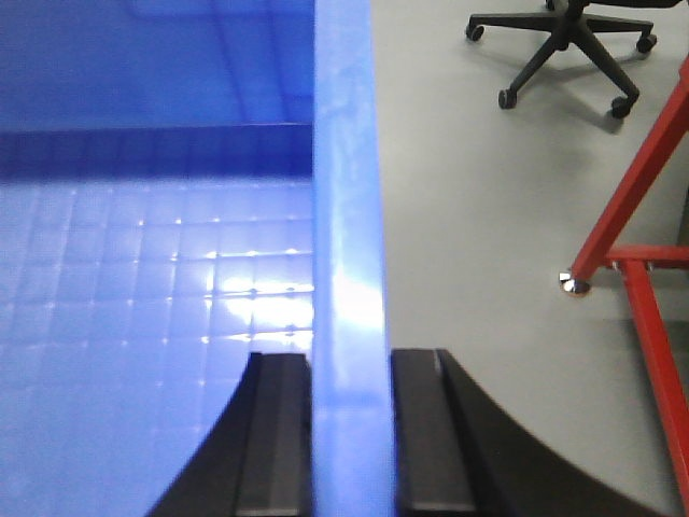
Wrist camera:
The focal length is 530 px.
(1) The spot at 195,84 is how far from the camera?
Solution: 29 centimetres from the camera.
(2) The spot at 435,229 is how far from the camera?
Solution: 146 centimetres from the camera.
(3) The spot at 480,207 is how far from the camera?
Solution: 149 centimetres from the camera.
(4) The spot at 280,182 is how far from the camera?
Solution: 31 centimetres from the camera.
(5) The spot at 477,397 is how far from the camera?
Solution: 9 centimetres from the camera.
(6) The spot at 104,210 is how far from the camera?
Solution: 30 centimetres from the camera.
